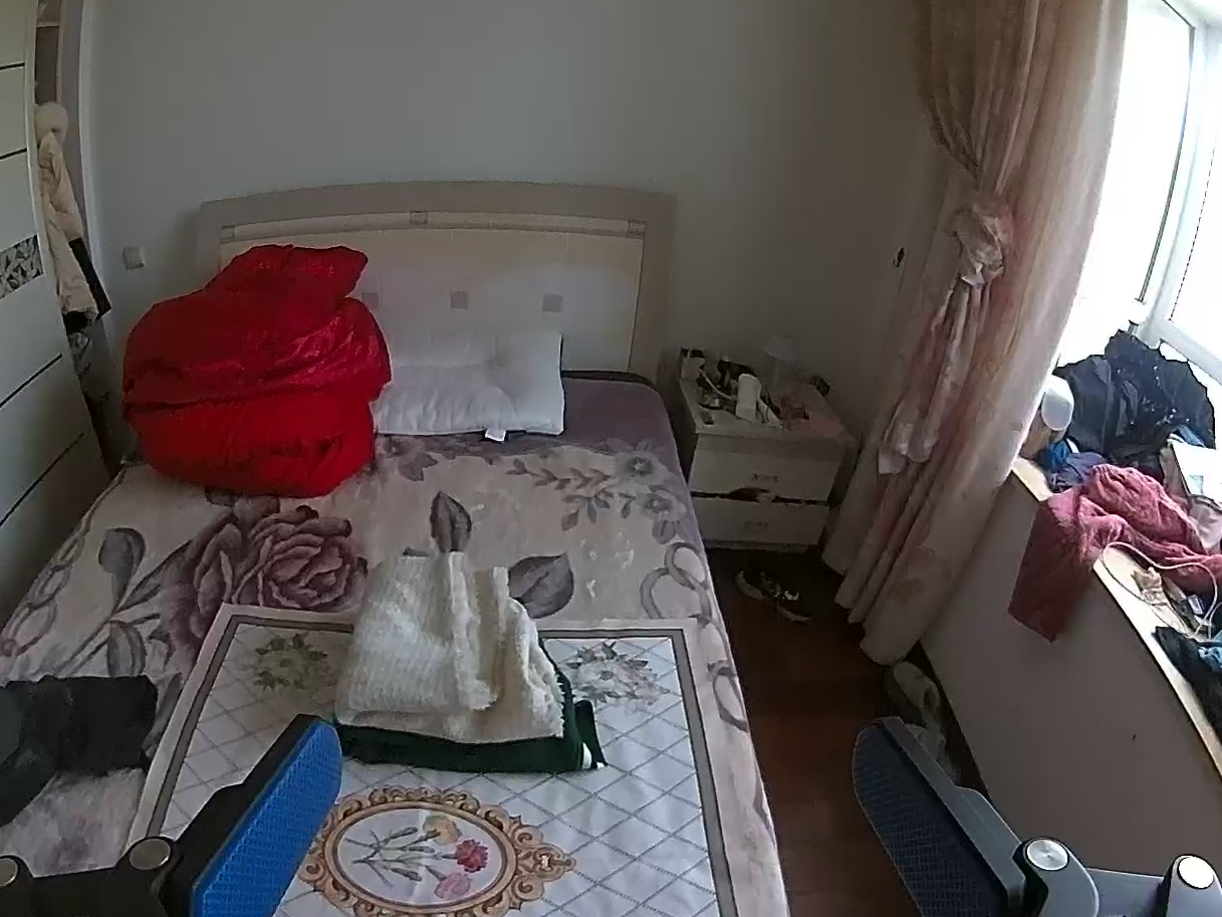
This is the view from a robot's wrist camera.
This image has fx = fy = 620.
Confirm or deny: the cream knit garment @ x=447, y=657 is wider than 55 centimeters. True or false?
False
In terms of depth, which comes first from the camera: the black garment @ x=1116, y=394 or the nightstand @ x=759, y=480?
Between the black garment @ x=1116, y=394 and the nightstand @ x=759, y=480, the lens is nearest to the black garment.
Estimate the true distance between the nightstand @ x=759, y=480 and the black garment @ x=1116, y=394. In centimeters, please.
The distance separating the nightstand @ x=759, y=480 and the black garment @ x=1116, y=394 is roughly 120.9 centimeters.
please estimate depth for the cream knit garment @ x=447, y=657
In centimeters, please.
From the lens, the cream knit garment @ x=447, y=657 is about 90.8 centimeters away.
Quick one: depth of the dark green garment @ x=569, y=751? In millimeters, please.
In camera coordinates, the dark green garment @ x=569, y=751 has a depth of 931 millimeters.
